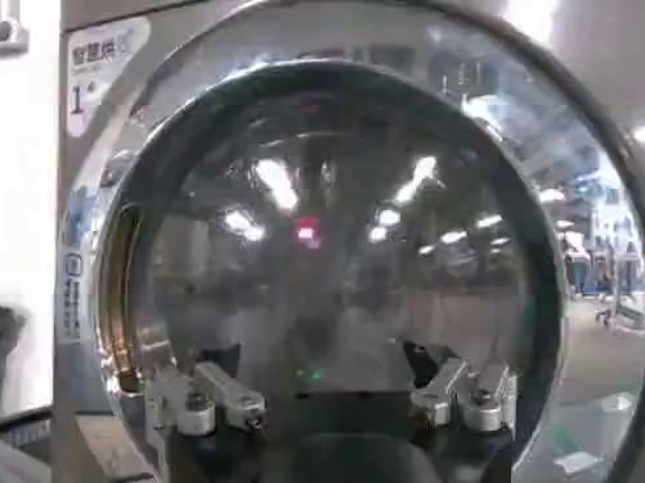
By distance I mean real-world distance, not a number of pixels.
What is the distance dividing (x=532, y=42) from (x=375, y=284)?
0.26 metres

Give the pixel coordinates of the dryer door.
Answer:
[327,223]

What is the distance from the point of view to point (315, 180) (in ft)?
1.55

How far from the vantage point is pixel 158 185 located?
19.31 inches

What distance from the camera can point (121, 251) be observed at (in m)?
0.49

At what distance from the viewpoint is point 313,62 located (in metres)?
0.43

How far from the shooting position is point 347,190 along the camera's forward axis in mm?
464

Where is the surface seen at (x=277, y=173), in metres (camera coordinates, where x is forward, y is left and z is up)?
(0.482, 0.050, 0.075)

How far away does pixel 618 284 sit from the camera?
14.44 inches

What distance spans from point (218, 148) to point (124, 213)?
12.8 cm

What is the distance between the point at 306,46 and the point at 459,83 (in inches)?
5.94

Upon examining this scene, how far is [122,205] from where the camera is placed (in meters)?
0.47

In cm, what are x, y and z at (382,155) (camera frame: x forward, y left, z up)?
(45.7, -6.2, 8.9)

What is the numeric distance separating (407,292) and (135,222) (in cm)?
31.4

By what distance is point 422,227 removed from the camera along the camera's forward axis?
1.453 feet
